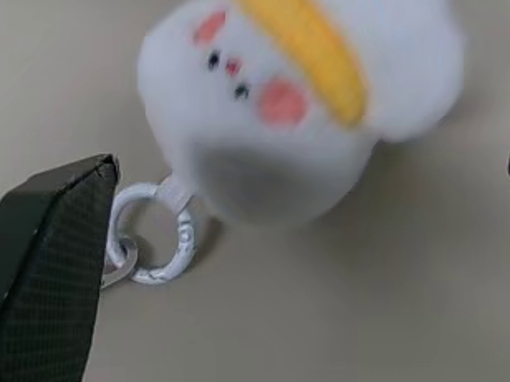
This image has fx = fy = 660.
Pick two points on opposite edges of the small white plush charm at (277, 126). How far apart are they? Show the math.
True span ≈ 5.2 cm
Opposite edges: (180, 6), (337, 200)
Span in pixels = √((337 − 180)² + (200 − 6)²) = 250 px
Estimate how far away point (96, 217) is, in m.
0.097
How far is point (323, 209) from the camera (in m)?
0.132
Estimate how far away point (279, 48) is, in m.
0.122
